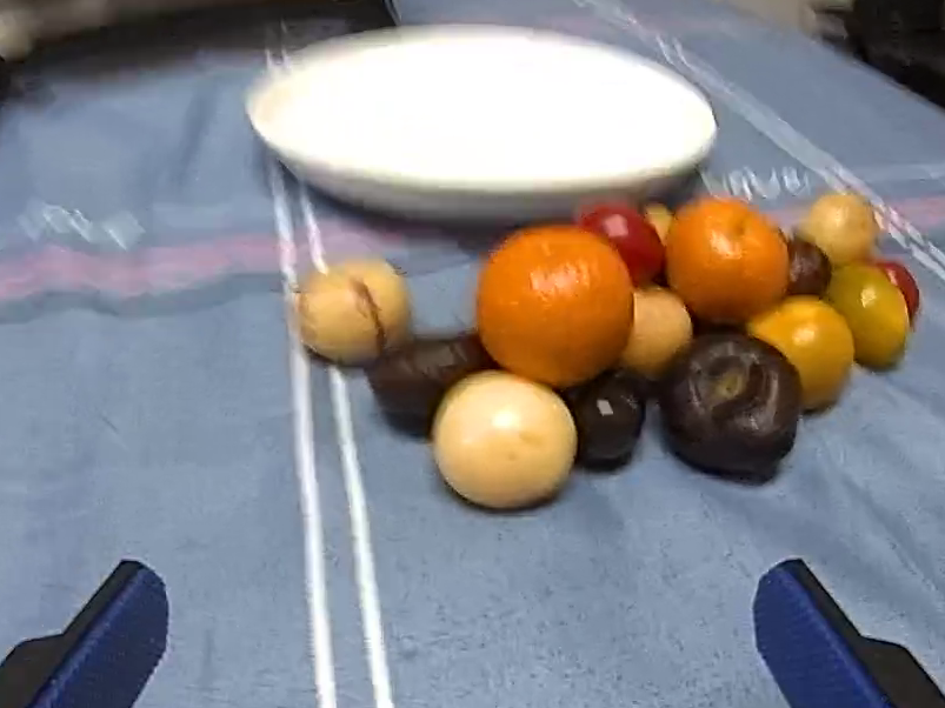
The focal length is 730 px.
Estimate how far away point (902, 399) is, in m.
0.23
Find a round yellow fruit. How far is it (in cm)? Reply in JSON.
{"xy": [807, 331], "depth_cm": 22.5}
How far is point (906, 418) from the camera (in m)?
0.23
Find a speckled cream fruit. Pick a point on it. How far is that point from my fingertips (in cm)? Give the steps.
Where the fingertips would meet: at (455, 545), depth ≈ 13.1 cm
Speckled cream fruit: at (500, 432), depth ≈ 19.5 cm
Ahead = object depth − fingertip depth = 19.5 − 13.1 = 6.4 cm
Right of the fingertips ≈ 1.2 cm
Down from the fingertips ≈ -1.4 cm
Distance = √(ahead² + right² + down²) = √(6.4² + 1.2² + (-1.4)²) = 6.7 cm
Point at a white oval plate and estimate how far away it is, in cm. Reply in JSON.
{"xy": [447, 124], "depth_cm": 42.0}
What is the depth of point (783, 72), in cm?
51.4
